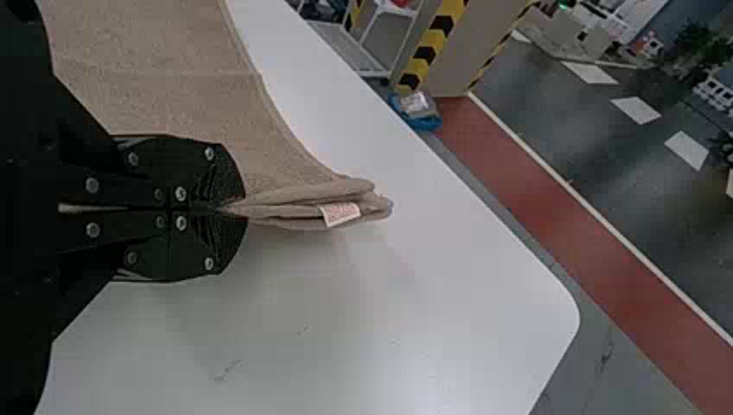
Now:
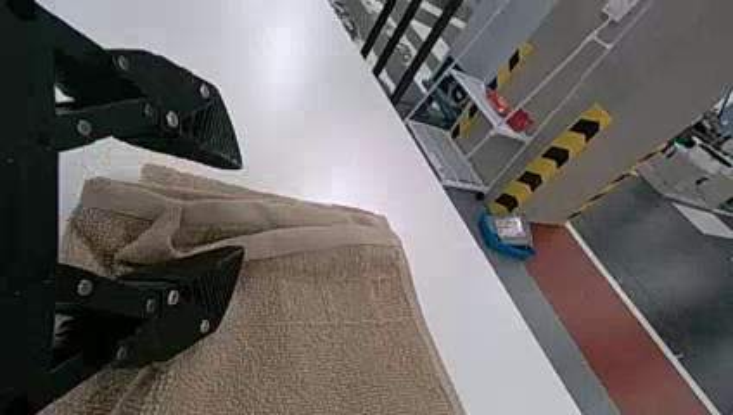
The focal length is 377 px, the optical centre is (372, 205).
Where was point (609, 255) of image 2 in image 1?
[509, 114]
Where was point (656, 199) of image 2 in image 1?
[547, 61]
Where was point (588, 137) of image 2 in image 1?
[465, 1]
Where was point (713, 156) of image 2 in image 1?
[591, 11]
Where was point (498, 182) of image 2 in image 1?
[398, 64]
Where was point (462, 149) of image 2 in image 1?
[356, 38]
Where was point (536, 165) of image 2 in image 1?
[427, 38]
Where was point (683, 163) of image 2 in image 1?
[568, 22]
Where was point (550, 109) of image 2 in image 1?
out of view
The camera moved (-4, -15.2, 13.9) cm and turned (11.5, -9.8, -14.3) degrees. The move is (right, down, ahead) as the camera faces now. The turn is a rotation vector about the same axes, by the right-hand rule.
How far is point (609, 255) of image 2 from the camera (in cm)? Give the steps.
In image 1: (509, 114)
Lens distortion: small
Corrected for the turn = (509, 114) rotated by (-11.5, 9.8, 14.3) degrees = (594, 233)
Shift in y = 233 − 255 = -22 px
Pixels from centre = 233 − 205 = 28 px
Depth = (focal length × move down − pixels from centre × move ahead) ÷ shift = (377 × (-15.2) − 28 × 13.9) ÷ (-22) = (-5730.4 − 389.2) ÷ (-22) = -6119.6 ÷ (-22) = 278.2 cm
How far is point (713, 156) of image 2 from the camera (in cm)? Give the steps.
In image 1: (591, 11)
Lens distortion: small
Corrected for the turn = (591, 11) rotated by (-11.5, 9.8, 14.3) degrees = (704, 149)
Shift in x = 704 − 713 = -9 px, too small to triangulate
Depth ≈ 734.4 cm
